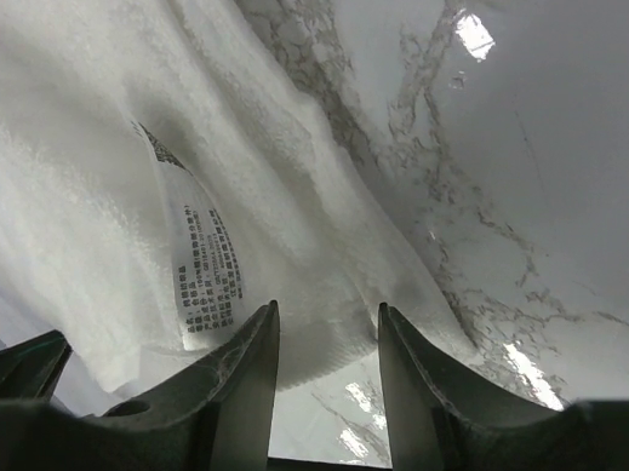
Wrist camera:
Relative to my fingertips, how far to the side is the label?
Left: 0.038 m
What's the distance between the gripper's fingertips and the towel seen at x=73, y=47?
0.123 m
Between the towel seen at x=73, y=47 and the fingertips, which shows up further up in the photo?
The towel seen at x=73, y=47
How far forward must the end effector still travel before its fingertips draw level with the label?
0.012 m
